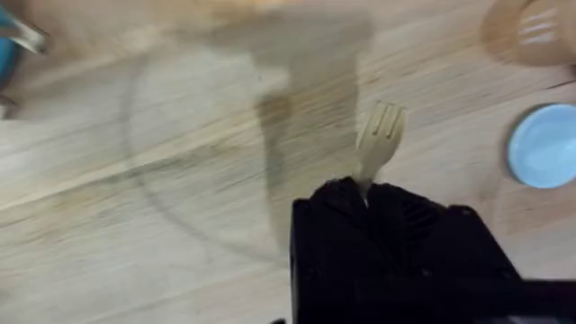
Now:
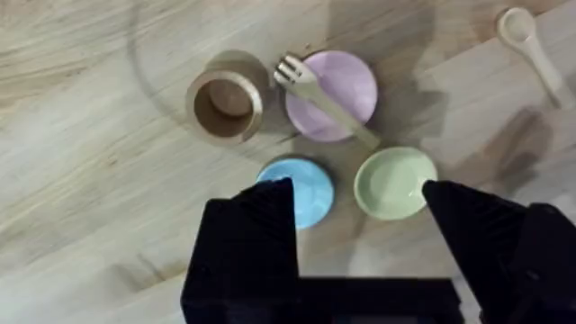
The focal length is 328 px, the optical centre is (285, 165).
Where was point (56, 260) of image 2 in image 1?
[256, 190]
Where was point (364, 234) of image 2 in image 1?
out of view
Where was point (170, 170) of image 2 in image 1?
[429, 100]
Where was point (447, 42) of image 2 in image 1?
out of view
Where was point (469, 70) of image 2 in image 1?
out of view
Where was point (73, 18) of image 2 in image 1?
out of view
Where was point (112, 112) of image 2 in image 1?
[397, 24]
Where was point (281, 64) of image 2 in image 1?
out of view
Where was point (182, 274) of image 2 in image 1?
hidden
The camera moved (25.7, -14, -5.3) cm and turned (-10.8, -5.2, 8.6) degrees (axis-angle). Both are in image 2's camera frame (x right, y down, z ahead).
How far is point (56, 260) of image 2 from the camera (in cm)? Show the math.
In image 1: (256, 190)
Lens distortion: small
Without the rotation = (256, 190) rotated by (10.8, 5.2, -8.6) degrees = (285, 130)
Shift in x = 285 - 56 = 229 px
Pixels from centre = 285 - 285 = 0 px
Depth = (focal length × move right - pixels from centre × move ahead) / shift = (328 × 25.7 - 0 × (-5.3)) / 229 = (8429.6 - 0) / 229 = 8429.6 / 229 = 36.8 cm
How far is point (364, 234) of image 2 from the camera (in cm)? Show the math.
In image 1: out of view, so can't triangulate
Depth by eye ≈ 35.3 cm
